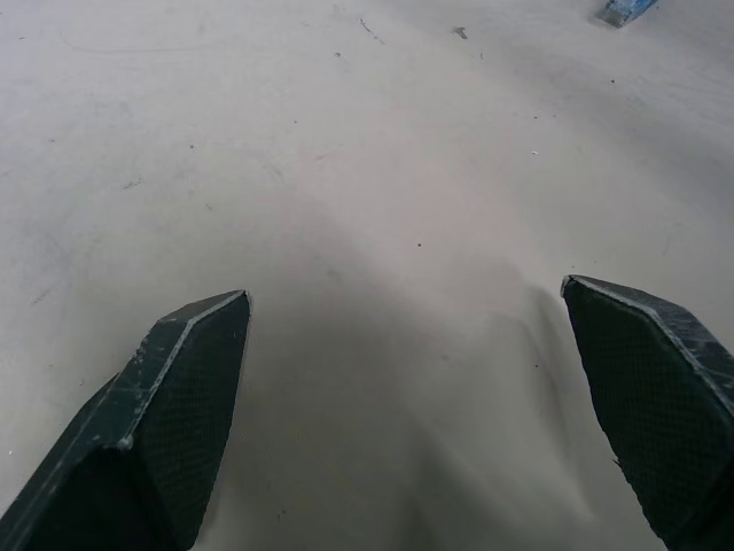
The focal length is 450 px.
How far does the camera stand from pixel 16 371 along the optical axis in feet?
0.321

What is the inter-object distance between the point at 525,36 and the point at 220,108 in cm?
11.6

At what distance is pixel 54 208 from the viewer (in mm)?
121

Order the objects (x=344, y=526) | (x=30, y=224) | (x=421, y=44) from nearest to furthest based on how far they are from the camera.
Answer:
(x=344, y=526)
(x=30, y=224)
(x=421, y=44)

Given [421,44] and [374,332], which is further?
[421,44]

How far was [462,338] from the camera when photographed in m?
0.104

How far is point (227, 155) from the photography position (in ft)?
0.440

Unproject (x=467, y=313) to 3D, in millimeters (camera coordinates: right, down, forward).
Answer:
(24, 9, 108)

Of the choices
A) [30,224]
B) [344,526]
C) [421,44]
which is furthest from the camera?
[421,44]

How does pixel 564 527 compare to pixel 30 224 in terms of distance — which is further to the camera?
pixel 30 224

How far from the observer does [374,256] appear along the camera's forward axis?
0.381 feet

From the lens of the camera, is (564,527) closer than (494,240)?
Yes

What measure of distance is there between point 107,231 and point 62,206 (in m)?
0.017

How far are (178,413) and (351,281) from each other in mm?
55

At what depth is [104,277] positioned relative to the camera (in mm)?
110

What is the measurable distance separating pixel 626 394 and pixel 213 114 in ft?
0.446

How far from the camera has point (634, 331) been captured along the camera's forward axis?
0.074 metres

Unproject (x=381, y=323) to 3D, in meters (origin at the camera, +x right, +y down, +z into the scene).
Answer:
(0.003, 0.011, 0.106)

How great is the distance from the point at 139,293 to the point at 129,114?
0.068 m

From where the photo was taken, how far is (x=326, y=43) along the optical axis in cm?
16.5

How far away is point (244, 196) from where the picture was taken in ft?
0.413

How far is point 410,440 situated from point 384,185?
0.070 meters

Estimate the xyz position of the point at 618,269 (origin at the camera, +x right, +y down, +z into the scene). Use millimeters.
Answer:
(64, -2, 115)
